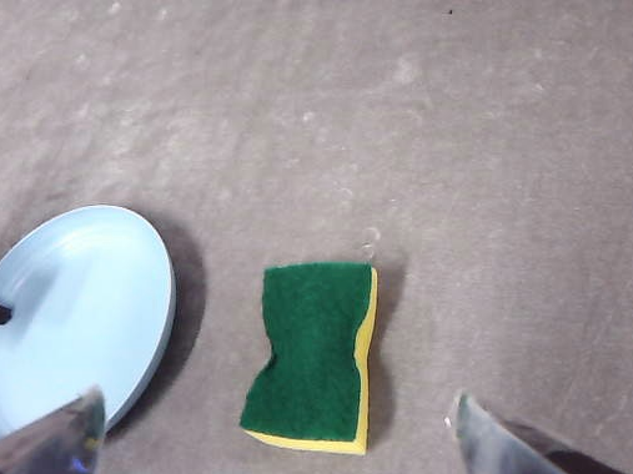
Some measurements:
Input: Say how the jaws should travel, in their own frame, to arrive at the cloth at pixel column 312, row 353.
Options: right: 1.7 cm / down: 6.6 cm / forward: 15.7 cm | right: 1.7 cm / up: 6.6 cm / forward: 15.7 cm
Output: right: 1.7 cm / down: 6.6 cm / forward: 15.7 cm
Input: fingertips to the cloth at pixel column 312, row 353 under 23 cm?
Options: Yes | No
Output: Yes
